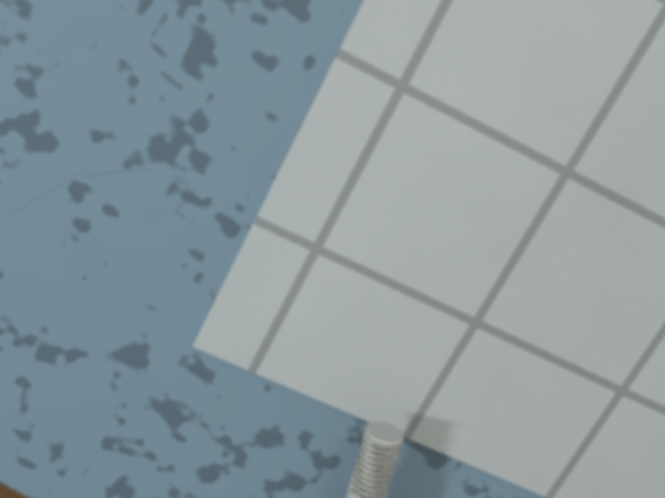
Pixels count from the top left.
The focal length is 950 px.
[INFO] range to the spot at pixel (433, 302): 18.6 cm
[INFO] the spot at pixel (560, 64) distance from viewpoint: 16.8 cm
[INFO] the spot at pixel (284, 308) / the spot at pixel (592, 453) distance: 7.2 cm
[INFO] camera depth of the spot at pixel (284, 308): 18.7 cm
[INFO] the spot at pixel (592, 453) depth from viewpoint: 19.7 cm
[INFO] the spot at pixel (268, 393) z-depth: 19.6 cm
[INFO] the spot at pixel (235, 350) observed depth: 19.1 cm
